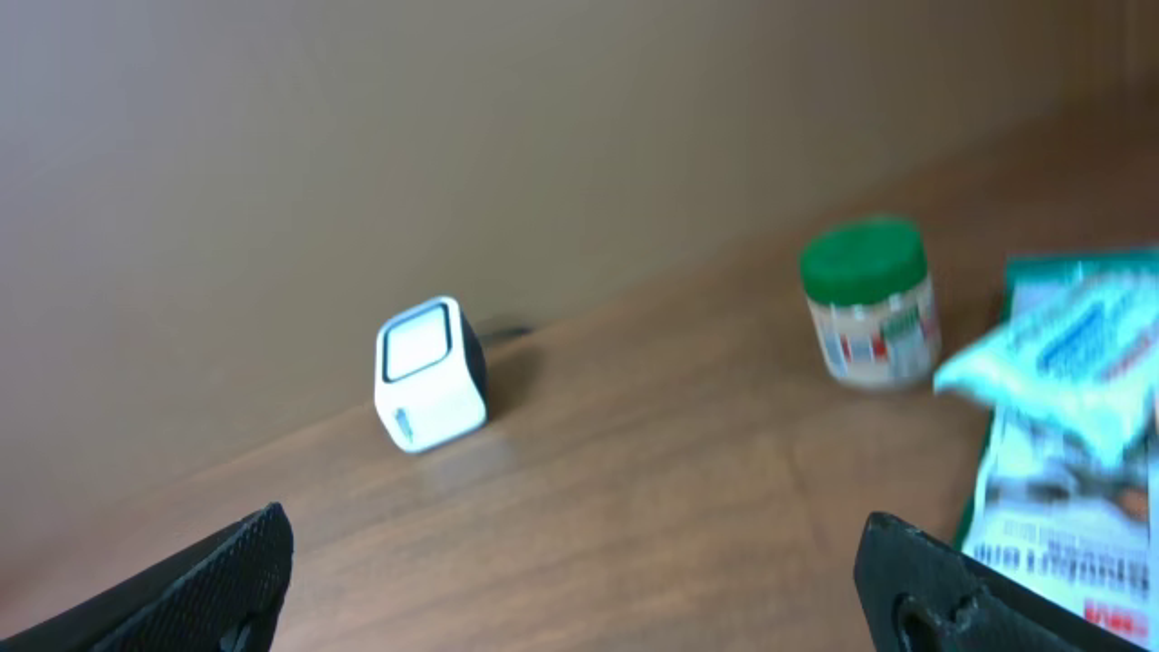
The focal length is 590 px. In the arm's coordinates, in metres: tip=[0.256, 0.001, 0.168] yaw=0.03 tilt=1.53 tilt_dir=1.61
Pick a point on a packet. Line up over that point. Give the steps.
Packet: at (1063, 364)
Where the gripper would land: below the image
Offset right in the image ≈ 0.180 m
Offset up in the image ≈ 0.162 m
Image right, in the arm's axes = (cos(yaw), sin(yaw)) = (cos(0.03), sin(0.03)) = (1.000, 0.030)
Image up, in the arm's axes = (-sin(yaw), cos(yaw)) = (-0.030, 1.000)
Move = offset right × image right + offset up × image up = 0.180 × (1.000, 0.030) + 0.162 × (-0.030, 1.000) = (0.175, 0.167) m
Target = tip + move = (0.256, 0.001) + (0.175, 0.167) = (0.431, 0.168) m
Length of the move = √(0.175² + 0.167²) = 0.242 m
Already lined up (within 0.02 m)? 0.242 ≥ 0.02, so no
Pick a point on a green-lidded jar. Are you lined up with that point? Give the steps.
Green-lidded jar: at (862, 263)
Where the gripper would land: below the image
Offset right in the image ≈ 0.127 m
Offset up in the image ≈ 0.232 m
Image right, in the arm's axes = (cos(yaw), sin(yaw)) = (cos(0.03), sin(0.03)) = (1.000, 0.030)
Image up, in the arm's axes = (-sin(yaw), cos(yaw)) = (-0.030, 1.000)
Move = offset right × image right + offset up × image up = 0.127 × (1.000, 0.030) + 0.232 × (-0.030, 1.000) = (0.120, 0.236) m
Target = tip + move = (0.256, 0.001) + (0.120, 0.236) = (0.376, 0.237) m
Length of the move = √(0.120² + 0.236²) = 0.265 m
Lined up (within 0.02 m)? 0.265 ≥ 0.02, so no
